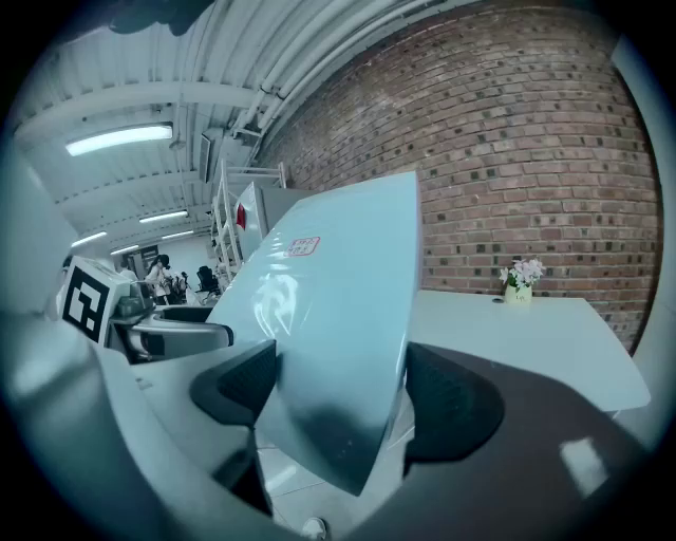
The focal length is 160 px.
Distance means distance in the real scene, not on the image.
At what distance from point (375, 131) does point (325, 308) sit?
113.8 centimetres

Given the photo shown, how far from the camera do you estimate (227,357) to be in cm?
5.6

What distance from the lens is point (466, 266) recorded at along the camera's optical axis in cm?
68.7

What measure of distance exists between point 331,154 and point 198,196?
3.853 m

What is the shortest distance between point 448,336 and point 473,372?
55.8cm

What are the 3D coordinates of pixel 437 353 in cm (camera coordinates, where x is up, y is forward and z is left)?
(-4.0, 6.2, -4.5)

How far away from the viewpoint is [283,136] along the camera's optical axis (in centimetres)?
143.2

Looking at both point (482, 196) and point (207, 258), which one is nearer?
point (482, 196)

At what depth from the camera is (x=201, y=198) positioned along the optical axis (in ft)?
9.930

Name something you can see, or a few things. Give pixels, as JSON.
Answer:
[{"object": "table", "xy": [528, 328]}]

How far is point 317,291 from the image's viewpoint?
0.112 m

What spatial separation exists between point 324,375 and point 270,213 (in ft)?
3.078

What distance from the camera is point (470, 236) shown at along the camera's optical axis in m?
0.642

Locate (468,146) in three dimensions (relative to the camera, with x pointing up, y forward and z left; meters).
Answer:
(0.569, 0.525, -0.605)

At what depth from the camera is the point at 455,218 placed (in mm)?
672

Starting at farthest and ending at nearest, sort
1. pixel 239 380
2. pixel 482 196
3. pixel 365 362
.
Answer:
pixel 482 196 → pixel 365 362 → pixel 239 380

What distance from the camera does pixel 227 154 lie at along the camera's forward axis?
1605 mm

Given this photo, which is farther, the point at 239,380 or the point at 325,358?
the point at 325,358
